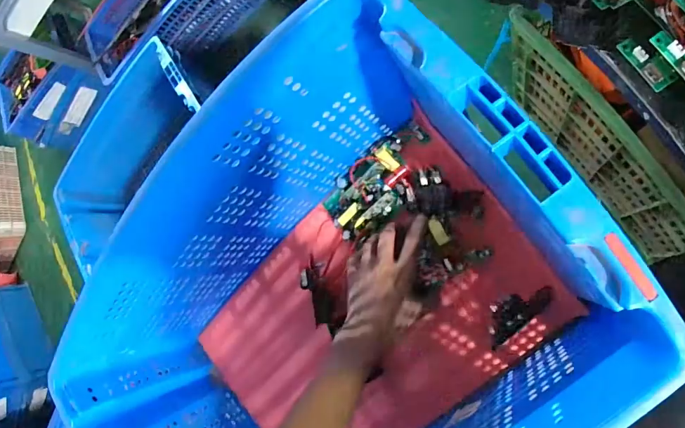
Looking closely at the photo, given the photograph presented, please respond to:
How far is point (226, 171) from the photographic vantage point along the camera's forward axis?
0.421m

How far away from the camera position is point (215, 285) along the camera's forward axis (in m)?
0.599

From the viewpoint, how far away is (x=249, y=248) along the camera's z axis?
583mm

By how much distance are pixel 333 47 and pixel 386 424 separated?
1.572ft

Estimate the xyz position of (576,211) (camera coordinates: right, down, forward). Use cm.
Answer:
(13.5, -0.7, 23.0)

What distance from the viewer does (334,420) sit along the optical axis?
37.8cm

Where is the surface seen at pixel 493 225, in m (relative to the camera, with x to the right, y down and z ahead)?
(0.182, 0.012, 0.505)

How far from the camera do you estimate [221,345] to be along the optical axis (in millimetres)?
660

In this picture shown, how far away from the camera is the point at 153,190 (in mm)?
381

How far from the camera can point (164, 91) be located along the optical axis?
0.947 meters

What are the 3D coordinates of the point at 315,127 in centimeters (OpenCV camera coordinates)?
(-3.2, -9.4, 46.4)

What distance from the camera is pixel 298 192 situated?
555 mm

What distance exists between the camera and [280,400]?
0.640 meters
